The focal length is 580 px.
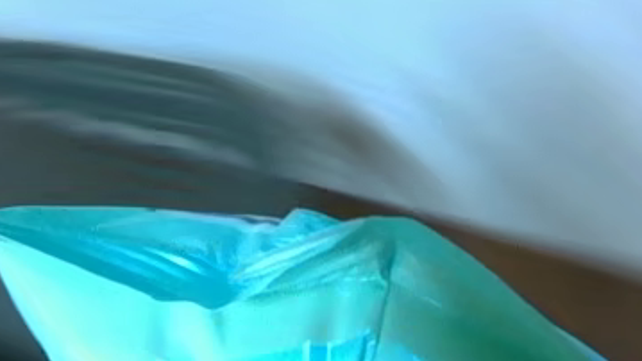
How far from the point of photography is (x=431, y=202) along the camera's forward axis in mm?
590

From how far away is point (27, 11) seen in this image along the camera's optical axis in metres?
0.526

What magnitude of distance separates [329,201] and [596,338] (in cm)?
28.6

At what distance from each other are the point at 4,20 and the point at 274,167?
288 millimetres

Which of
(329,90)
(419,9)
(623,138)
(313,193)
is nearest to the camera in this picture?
(419,9)

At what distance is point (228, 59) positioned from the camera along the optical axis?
0.505m

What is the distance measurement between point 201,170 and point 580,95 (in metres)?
0.347

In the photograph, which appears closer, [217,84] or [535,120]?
[535,120]

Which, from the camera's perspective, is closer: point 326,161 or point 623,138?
point 623,138

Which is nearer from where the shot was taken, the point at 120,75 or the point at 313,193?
the point at 120,75

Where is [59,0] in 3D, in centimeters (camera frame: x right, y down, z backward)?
(-22.2, -15.3, -50.2)

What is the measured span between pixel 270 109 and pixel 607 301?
1.200 ft

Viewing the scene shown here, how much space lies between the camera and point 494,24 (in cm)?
40.2

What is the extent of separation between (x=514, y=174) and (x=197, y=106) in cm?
30.4

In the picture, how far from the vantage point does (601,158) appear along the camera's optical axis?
1.548ft

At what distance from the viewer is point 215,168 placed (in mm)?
583

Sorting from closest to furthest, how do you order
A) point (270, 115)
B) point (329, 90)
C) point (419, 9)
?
point (419, 9)
point (329, 90)
point (270, 115)

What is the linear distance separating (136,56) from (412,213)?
307mm

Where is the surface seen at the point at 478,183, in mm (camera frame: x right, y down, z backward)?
(147, 3, -543)

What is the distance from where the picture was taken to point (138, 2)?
0.478 m

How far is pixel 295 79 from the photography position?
0.503 m

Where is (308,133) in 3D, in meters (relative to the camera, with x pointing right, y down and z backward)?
(-0.012, -0.044, -0.557)

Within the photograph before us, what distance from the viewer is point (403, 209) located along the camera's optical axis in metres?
0.601
